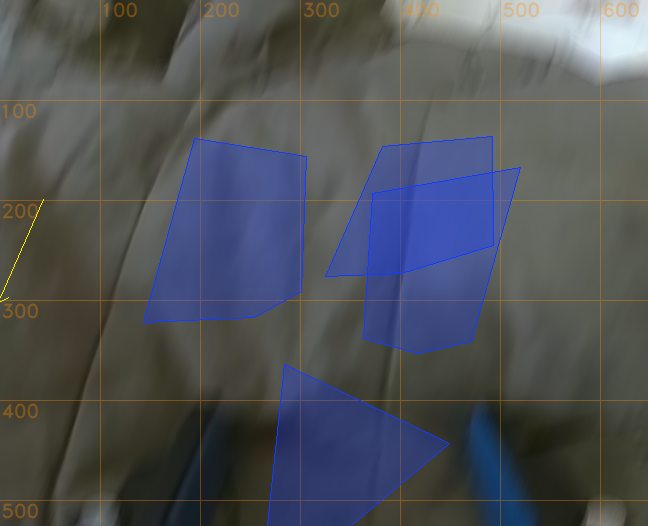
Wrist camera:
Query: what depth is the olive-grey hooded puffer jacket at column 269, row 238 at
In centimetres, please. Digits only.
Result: 14.3
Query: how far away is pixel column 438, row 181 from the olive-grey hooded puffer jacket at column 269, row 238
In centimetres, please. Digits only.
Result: 4.7
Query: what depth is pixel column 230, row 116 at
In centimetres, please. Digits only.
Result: 16.7
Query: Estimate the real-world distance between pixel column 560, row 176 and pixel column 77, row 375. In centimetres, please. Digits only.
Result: 13.5
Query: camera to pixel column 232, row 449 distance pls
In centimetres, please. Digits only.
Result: 12.1
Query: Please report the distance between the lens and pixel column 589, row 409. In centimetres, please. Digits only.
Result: 11.6
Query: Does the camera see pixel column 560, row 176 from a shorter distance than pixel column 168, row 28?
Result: Yes.
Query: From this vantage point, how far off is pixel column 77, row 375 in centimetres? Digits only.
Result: 12.3
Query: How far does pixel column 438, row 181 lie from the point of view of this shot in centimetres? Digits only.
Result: 14.3
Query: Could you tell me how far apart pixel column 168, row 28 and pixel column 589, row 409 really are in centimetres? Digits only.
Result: 30.3
